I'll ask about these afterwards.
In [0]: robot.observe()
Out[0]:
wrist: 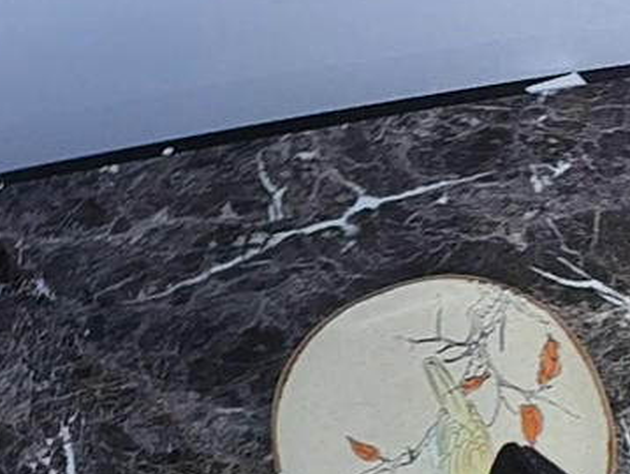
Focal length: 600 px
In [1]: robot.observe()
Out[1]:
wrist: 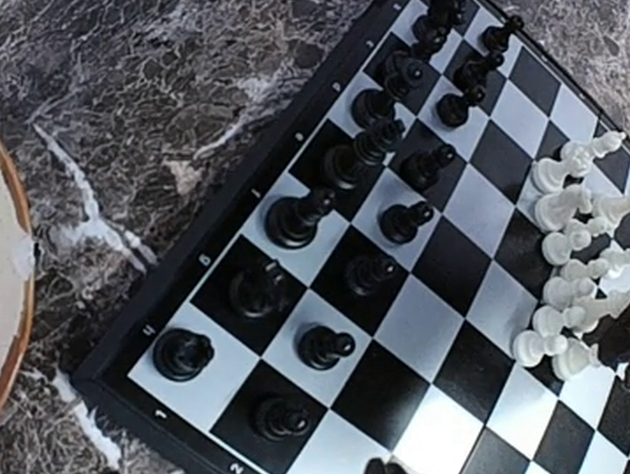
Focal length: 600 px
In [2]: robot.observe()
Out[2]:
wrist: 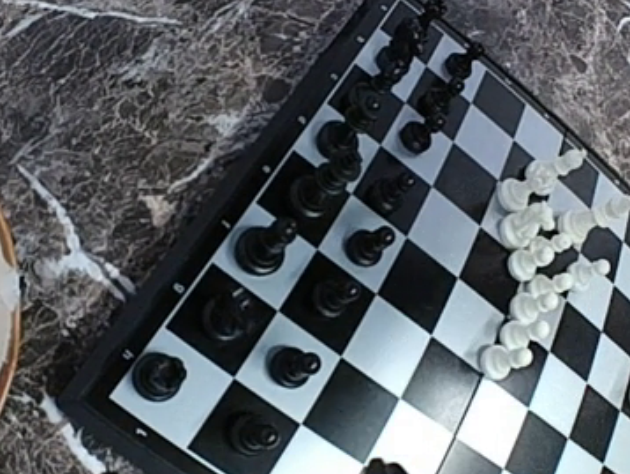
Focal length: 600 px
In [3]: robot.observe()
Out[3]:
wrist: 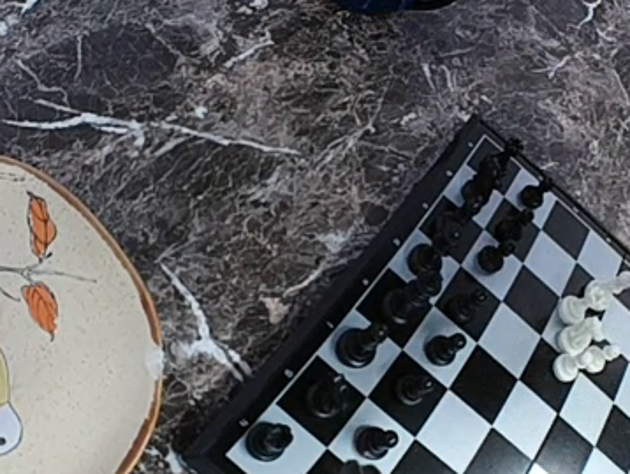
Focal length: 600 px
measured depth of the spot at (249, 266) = 313 mm
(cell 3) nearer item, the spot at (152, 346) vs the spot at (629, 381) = the spot at (152, 346)
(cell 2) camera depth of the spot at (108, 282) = 226 mm
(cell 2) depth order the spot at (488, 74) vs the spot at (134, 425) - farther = the spot at (488, 74)
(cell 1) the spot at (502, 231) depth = 266 mm
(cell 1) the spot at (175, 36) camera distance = 245 mm
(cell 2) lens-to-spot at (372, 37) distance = 300 mm
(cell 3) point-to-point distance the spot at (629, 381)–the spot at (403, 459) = 161 mm
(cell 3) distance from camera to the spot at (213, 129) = 343 mm
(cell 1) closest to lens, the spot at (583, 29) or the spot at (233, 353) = the spot at (233, 353)
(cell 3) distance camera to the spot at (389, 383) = 289 mm
